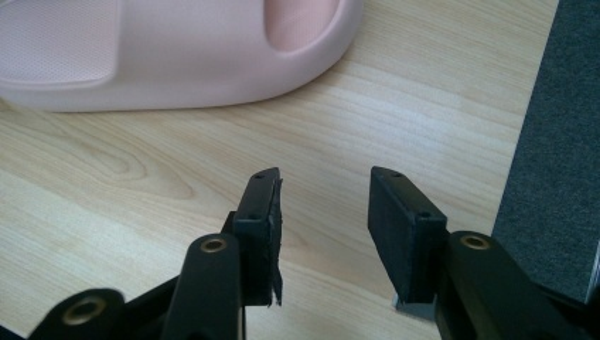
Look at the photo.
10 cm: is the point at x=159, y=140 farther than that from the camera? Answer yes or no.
yes
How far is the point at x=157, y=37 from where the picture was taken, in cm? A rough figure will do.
approx. 16 cm
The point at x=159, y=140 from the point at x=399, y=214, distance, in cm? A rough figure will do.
approx. 18 cm
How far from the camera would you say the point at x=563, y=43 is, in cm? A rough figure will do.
approx. 93 cm
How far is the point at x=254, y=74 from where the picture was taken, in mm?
approx. 184 mm
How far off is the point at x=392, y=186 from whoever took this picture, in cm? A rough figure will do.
approx. 9 cm
